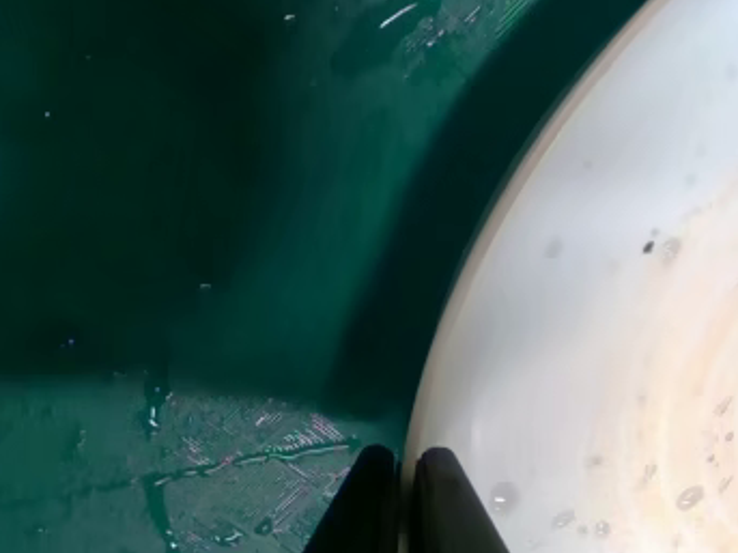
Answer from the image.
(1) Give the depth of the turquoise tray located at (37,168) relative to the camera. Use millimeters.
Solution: 87
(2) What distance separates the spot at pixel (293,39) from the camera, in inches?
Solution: 3.4
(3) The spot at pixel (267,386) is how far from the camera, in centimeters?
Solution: 10.3
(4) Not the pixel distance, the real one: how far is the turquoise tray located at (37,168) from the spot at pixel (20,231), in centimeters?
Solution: 0.9
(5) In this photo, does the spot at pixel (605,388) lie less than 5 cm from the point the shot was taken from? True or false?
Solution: False
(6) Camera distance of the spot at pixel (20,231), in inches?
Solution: 3.5
